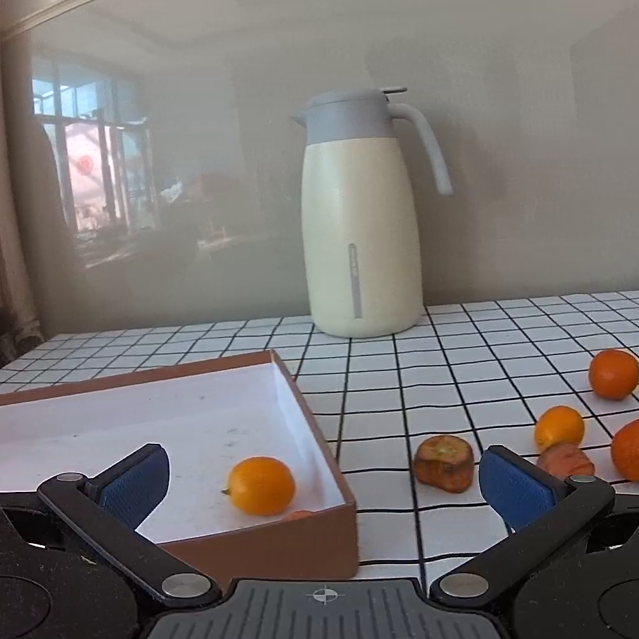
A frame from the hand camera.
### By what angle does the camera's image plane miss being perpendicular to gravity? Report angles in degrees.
73

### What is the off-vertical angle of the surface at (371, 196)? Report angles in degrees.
6

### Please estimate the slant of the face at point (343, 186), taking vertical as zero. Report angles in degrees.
7

